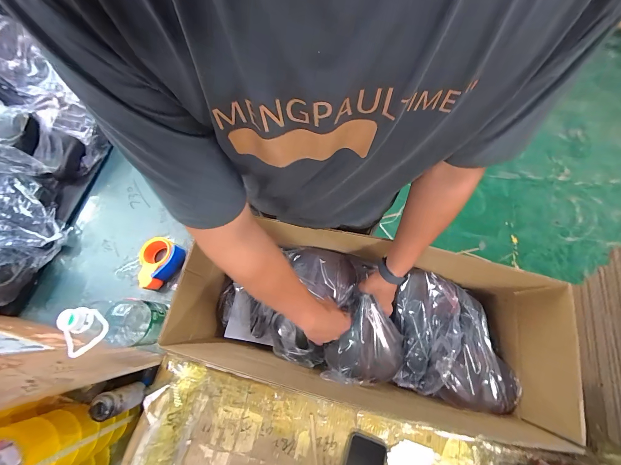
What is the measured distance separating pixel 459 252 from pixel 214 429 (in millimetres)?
1462

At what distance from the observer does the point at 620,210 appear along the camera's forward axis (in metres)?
1.552

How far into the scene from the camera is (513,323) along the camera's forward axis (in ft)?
2.184

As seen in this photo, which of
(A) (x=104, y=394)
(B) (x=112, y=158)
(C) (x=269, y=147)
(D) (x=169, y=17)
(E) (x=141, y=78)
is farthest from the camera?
(B) (x=112, y=158)

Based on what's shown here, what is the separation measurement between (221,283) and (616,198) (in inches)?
90.65

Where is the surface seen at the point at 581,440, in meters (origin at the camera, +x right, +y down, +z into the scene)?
(0.471, 0.362, 0.459)

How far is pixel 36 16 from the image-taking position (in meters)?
0.158

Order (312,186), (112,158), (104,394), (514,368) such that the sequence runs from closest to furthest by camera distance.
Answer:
(312,186) → (104,394) → (514,368) → (112,158)

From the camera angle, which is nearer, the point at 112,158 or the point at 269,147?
the point at 269,147

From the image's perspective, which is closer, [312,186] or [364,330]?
[312,186]

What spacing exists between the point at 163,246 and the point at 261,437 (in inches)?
22.46

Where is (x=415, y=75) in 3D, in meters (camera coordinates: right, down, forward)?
(0.078, -0.117, 0.196)

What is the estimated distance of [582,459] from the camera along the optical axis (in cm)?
55.6

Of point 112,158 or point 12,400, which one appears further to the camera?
point 112,158

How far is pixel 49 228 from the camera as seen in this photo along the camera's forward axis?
2.497 feet

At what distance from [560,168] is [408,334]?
1866 millimetres

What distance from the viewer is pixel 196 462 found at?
0.560 m

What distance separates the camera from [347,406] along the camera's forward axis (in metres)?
0.597

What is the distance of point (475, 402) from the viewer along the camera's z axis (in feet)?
1.915

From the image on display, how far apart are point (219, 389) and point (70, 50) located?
644 millimetres

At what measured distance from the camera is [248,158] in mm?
289

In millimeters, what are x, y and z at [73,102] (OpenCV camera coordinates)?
(-703, -387, 784)
